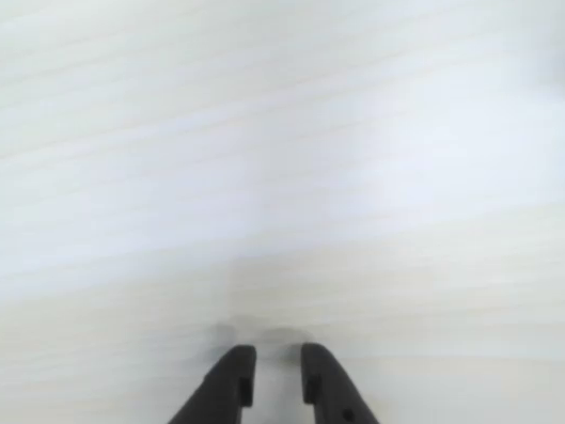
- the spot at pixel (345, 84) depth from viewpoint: 13.7 cm
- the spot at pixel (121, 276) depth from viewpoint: 13.5 cm
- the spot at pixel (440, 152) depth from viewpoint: 13.5 cm
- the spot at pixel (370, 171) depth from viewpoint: 13.5 cm
